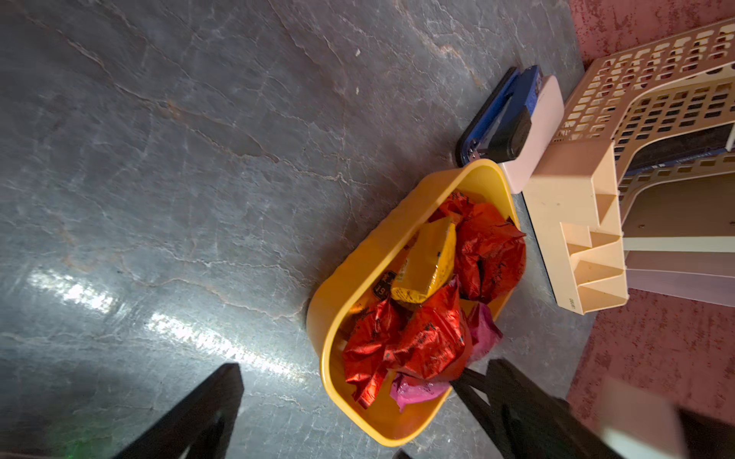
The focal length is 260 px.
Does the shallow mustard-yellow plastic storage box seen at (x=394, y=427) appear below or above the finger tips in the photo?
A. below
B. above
A.
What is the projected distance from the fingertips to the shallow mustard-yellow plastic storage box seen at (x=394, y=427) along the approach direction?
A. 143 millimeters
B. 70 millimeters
B.
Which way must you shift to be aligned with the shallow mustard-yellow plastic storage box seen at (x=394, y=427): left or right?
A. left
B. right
B.
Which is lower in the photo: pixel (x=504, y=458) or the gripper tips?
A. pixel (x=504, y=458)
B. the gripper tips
A.
